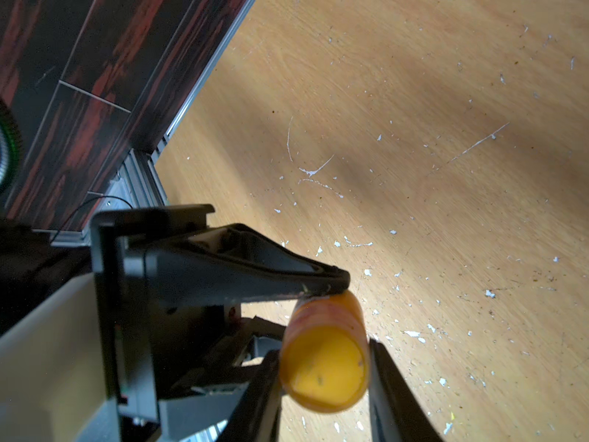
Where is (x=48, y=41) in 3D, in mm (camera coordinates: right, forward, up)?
(-407, 450, 279)

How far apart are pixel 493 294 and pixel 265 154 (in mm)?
322

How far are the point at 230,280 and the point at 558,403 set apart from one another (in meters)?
0.271

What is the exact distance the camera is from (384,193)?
0.272 metres

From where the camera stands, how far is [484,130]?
222 millimetres

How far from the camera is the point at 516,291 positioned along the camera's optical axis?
7.81 inches

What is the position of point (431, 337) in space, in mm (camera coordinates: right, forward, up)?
(135, 233, -107)

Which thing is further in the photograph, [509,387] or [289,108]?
[289,108]

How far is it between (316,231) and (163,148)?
0.444 m

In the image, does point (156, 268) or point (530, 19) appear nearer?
point (156, 268)

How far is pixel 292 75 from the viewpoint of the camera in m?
0.365

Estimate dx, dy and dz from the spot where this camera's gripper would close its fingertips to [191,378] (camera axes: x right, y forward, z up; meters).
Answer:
(-0.056, 0.023, -0.017)

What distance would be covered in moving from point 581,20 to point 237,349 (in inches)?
14.25

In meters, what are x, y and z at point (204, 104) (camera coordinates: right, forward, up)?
(-0.168, 0.482, 0.205)

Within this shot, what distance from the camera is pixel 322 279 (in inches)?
4.15

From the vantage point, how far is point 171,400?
0.361 feet

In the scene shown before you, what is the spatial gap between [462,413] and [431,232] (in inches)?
6.16

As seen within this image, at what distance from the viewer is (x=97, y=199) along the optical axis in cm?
67.8

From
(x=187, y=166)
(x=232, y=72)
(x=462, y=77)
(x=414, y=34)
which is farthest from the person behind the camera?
(x=187, y=166)

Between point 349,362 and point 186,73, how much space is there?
67.2 centimetres

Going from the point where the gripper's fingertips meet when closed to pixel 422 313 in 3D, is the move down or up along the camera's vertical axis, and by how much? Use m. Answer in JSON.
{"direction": "down", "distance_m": 0.037}

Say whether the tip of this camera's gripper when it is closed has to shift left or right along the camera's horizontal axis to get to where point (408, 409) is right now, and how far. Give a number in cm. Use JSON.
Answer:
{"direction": "right", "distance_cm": 1.9}

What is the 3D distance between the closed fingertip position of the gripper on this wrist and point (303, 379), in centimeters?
1.6

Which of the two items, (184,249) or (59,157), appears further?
(59,157)

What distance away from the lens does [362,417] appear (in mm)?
265

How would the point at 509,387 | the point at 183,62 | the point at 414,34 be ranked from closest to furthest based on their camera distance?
the point at 509,387 → the point at 414,34 → the point at 183,62

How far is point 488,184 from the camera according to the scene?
0.711 feet
